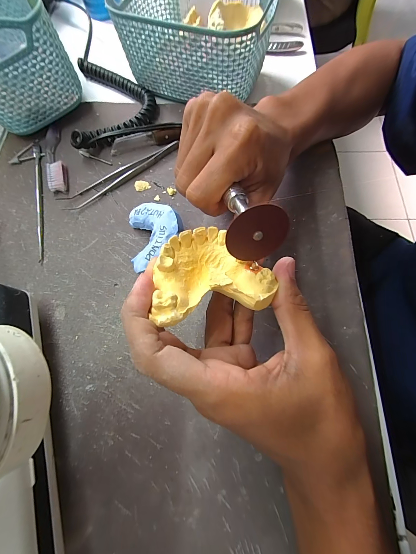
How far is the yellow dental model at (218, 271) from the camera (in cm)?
13.7
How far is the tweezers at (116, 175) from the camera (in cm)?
27.4
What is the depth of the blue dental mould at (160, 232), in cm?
23.3
